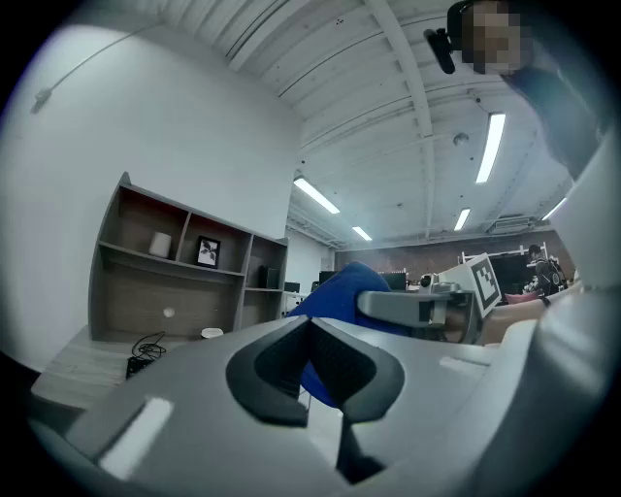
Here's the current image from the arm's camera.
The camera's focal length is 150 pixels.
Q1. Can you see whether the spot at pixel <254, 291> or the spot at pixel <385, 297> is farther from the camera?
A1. The spot at pixel <254, 291>

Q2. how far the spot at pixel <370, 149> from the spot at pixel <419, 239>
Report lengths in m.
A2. Approximately 3.69m

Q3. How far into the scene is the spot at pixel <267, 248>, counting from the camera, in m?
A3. Approximately 0.87m

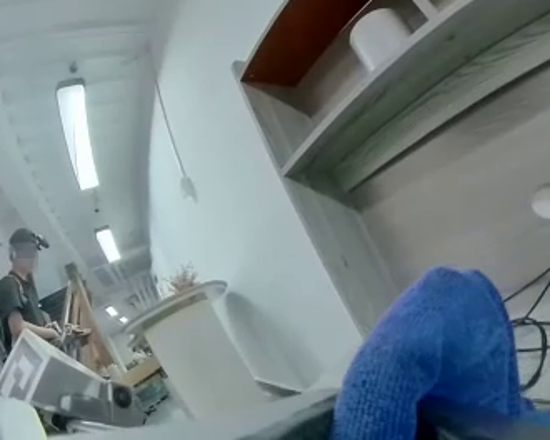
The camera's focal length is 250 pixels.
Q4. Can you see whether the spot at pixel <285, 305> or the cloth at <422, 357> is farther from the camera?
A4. The spot at pixel <285, 305>

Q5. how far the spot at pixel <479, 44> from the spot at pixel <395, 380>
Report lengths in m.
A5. Approximately 0.36m

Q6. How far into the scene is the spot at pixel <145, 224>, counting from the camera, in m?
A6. Approximately 3.33m

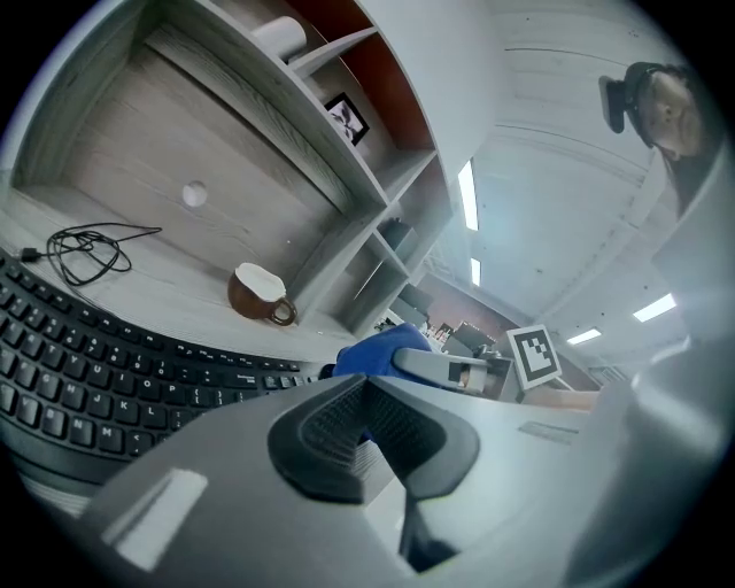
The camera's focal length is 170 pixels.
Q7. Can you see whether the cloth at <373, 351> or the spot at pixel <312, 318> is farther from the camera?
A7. The spot at pixel <312, 318>

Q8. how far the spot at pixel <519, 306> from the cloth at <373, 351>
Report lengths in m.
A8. Approximately 4.83m

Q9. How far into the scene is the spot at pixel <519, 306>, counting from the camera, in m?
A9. Approximately 3.30m

